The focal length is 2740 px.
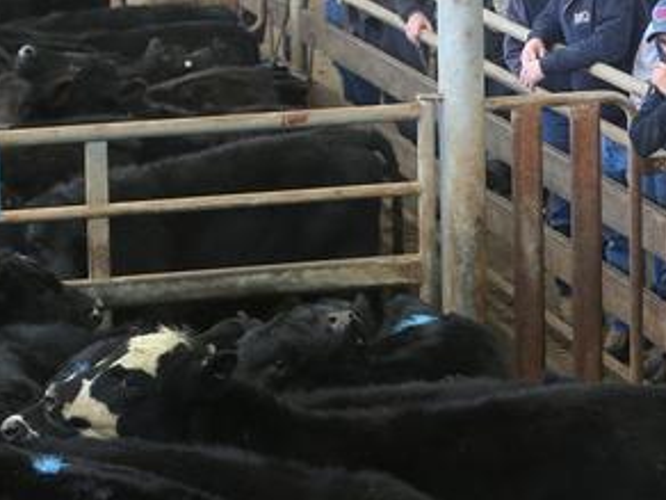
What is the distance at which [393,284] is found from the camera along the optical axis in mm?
9682

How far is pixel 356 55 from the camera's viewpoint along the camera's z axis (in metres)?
13.1

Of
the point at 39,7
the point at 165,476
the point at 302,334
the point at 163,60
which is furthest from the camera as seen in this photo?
the point at 39,7

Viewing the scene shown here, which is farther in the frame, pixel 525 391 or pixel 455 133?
pixel 455 133

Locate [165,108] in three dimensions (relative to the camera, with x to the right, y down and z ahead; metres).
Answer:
(-0.75, -0.63, 12.24)

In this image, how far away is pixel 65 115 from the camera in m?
12.4

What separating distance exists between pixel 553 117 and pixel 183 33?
4.04 meters

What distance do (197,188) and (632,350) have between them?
196 cm

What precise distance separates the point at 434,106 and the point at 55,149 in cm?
223

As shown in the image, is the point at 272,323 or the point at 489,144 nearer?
the point at 272,323

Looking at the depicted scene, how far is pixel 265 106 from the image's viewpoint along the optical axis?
12351 millimetres

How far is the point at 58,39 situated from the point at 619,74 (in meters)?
5.13

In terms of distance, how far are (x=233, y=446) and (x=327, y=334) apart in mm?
1163

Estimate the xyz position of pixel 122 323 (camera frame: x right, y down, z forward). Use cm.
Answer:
(-74, 25, 961)

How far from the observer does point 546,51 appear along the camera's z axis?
10339mm

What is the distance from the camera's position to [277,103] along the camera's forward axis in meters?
12.6

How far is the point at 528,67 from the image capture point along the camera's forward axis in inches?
401

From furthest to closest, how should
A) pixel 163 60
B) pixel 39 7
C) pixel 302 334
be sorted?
1. pixel 39 7
2. pixel 163 60
3. pixel 302 334

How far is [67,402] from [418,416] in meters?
1.08

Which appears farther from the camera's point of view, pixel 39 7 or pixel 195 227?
pixel 39 7

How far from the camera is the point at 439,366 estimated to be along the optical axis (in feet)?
28.4

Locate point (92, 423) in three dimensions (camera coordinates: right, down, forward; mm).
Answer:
(-684, 493, 7830)

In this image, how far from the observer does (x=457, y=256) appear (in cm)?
950
